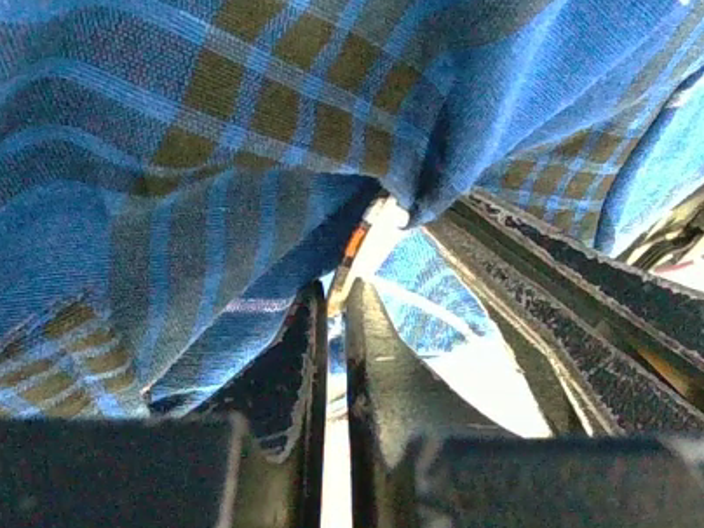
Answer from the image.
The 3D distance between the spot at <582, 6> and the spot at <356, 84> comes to 4cm.
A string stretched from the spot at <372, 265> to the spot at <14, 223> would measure 7cm.
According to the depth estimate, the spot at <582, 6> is 10cm from the camera.
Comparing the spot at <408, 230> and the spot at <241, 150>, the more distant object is the spot at <408, 230>.
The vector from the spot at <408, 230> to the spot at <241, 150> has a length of 5cm.
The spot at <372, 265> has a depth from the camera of 15cm.
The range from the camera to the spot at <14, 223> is 9cm.
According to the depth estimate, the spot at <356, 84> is 10cm from the camera.
